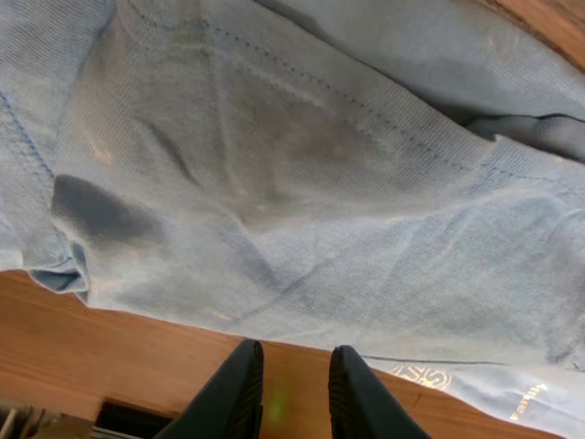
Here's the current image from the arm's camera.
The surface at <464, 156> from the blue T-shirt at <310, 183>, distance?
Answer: Around 4.7 centimeters.
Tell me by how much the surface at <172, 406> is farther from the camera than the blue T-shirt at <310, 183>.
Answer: Close to 19.0 centimeters.
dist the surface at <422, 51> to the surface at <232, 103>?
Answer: Roughly 5.6 centimeters in a straight line.
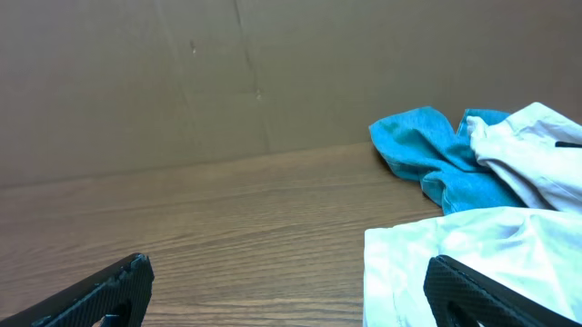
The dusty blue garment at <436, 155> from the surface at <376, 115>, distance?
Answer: Around 19.2 centimeters.
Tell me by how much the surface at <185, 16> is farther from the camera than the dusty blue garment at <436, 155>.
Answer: Close to 10.5 centimeters.
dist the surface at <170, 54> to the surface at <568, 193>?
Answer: Roughly 61.5 centimeters in a straight line.
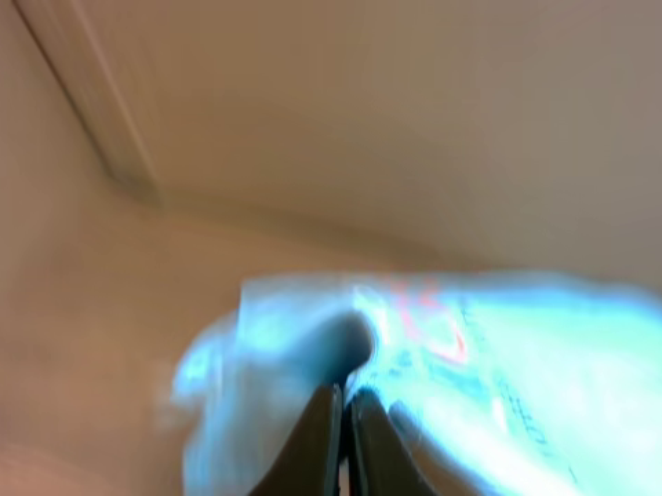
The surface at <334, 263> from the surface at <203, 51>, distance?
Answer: Around 34.9 centimeters.
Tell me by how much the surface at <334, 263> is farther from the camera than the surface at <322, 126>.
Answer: Close to 19.5 centimeters.
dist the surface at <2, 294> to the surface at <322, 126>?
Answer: Roughly 47.9 centimeters in a straight line.
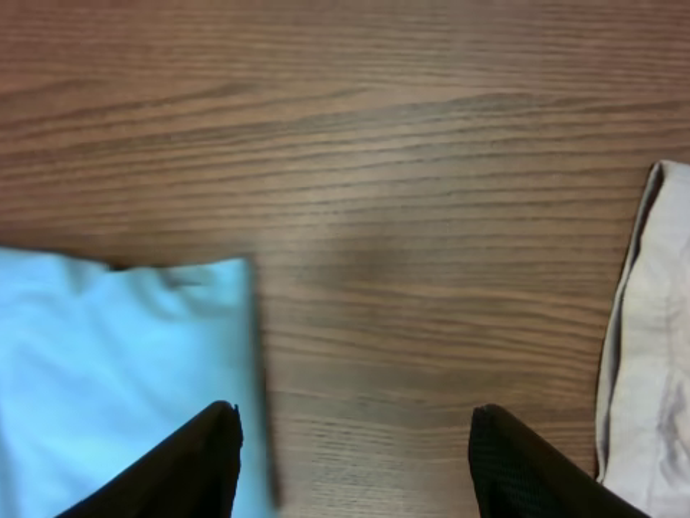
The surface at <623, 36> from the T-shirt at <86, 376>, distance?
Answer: Around 38.1 centimeters.
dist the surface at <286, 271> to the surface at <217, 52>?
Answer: Roughly 14.1 centimeters in a straight line.
